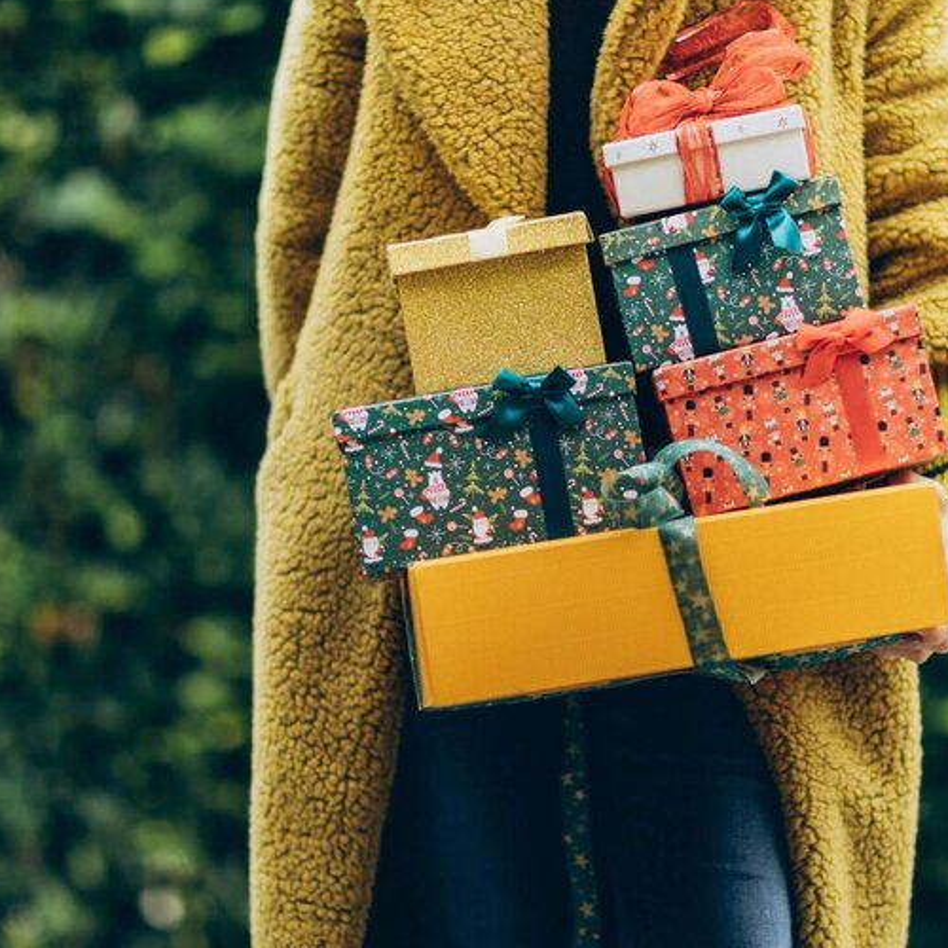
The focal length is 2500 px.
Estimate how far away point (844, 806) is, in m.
1.861
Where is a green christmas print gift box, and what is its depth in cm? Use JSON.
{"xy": [484, 465], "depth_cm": 165.9}
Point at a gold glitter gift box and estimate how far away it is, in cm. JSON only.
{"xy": [497, 300], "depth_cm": 167.9}
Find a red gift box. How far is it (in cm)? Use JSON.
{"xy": [810, 408], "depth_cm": 167.5}
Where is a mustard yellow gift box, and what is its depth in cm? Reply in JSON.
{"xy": [639, 611], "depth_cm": 165.0}
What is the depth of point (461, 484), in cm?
165.8
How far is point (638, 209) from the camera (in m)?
1.694
